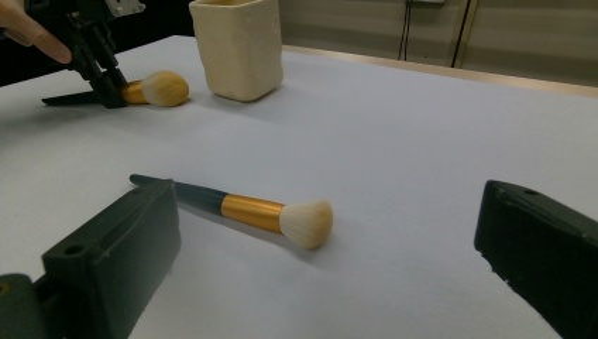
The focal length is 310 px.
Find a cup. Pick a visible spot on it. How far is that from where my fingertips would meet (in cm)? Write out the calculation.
Where the fingertips would meet: at (322, 186), depth ≈ 11.2 cm
Cup: at (236, 24), depth ≈ 31.4 cm
Ahead = object depth − fingertip depth = 31.4 − 11.2 = 20.2 cm
Right of the fingertips ≈ -7.3 cm
Down from the fingertips ≈ -15.5 cm
Total distance = √(ahead² + right² + down²) = √(20.2² + (-7.3)² + (-15.5)²) = 26.5 cm
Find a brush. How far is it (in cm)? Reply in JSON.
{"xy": [302, 221], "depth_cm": 18.3}
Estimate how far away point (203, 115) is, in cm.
35.3
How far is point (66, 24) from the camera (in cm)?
31.5
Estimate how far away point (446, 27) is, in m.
1.29
